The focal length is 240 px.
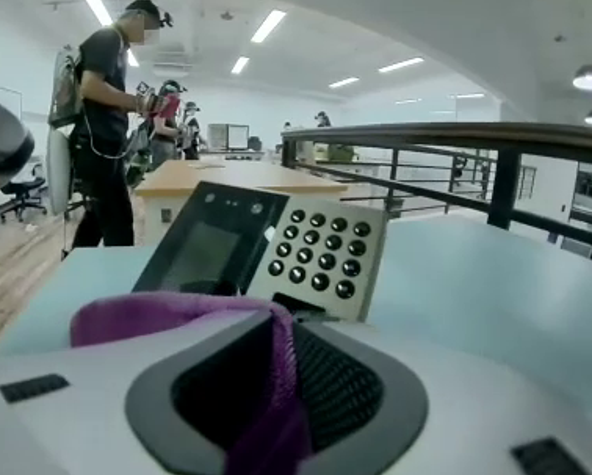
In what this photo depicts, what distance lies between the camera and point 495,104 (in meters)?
3.46

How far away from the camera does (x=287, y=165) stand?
1.77m

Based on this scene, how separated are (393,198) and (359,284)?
2770mm

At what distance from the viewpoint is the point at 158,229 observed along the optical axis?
0.73m

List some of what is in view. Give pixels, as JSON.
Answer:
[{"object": "cloth", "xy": [171, 315]}]

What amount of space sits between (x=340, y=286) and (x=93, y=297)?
22.3 cm

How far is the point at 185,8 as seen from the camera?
8.788ft

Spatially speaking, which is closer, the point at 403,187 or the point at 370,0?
the point at 403,187

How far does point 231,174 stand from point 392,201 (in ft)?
6.96

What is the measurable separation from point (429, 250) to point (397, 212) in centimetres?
264.6

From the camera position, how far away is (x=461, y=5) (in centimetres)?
166.2

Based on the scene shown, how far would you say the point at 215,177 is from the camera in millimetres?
952

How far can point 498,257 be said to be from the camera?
33.4 cm

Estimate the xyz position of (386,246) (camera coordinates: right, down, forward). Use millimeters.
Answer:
(142, 17, 366)

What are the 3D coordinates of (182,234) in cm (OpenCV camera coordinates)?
(-8.5, 0.0, 16.6)

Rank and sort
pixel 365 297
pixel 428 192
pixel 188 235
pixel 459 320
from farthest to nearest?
pixel 428 192
pixel 459 320
pixel 188 235
pixel 365 297

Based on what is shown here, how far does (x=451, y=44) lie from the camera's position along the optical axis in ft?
6.52

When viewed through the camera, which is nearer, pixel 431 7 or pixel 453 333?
pixel 453 333
